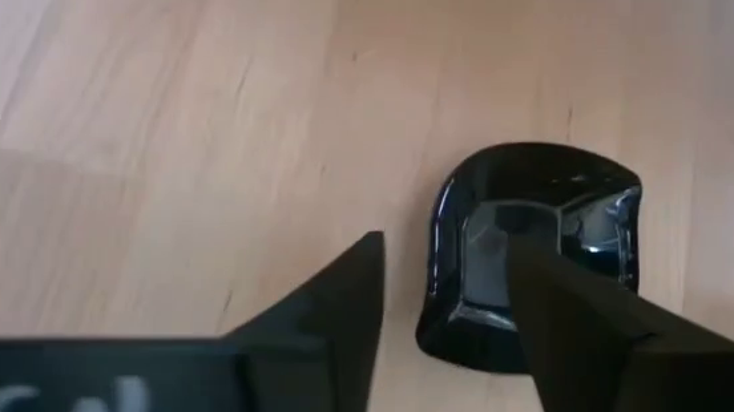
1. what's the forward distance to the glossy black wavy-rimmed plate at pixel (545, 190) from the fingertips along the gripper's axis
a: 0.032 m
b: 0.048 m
b
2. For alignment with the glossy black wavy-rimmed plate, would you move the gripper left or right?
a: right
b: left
a
